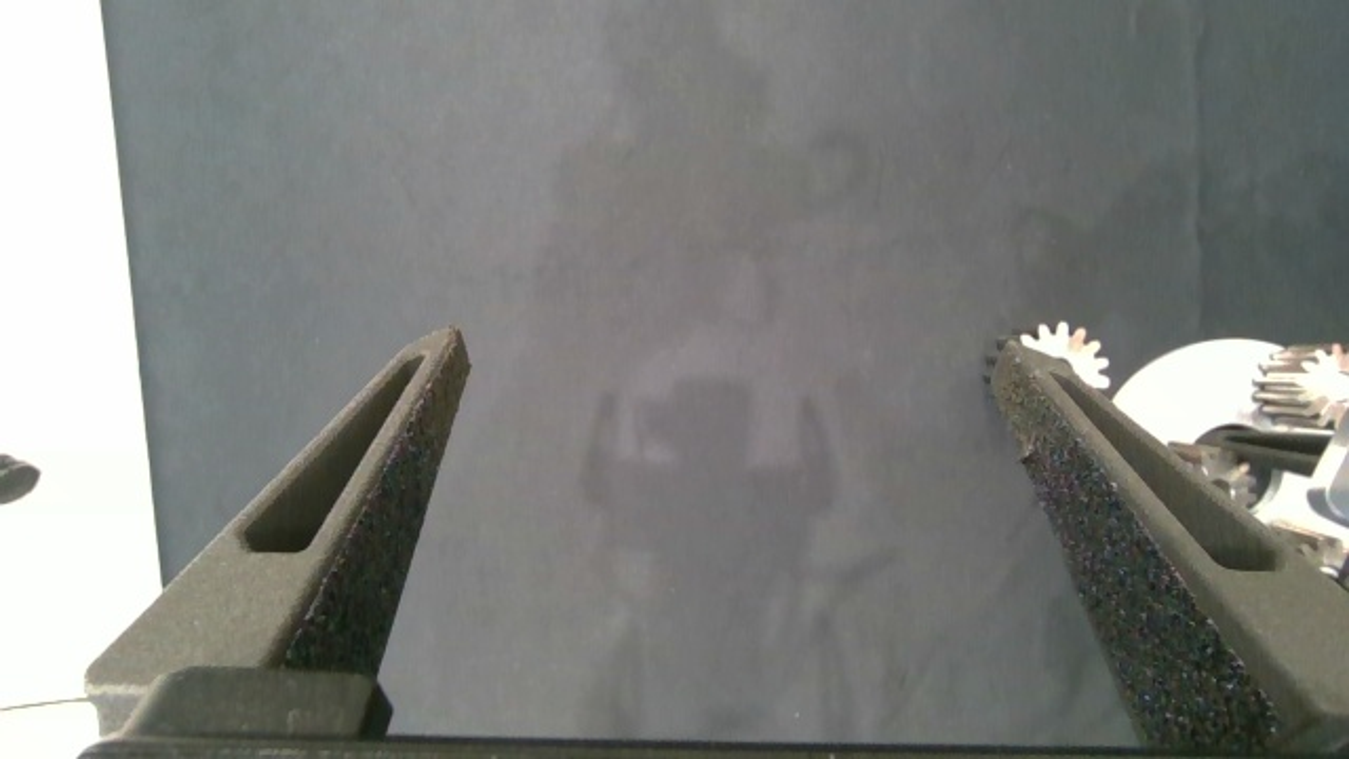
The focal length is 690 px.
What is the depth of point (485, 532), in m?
0.381
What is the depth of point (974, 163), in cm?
37.1
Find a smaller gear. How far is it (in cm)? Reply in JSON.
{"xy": [1076, 346], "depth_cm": 36.6}
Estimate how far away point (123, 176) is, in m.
0.383
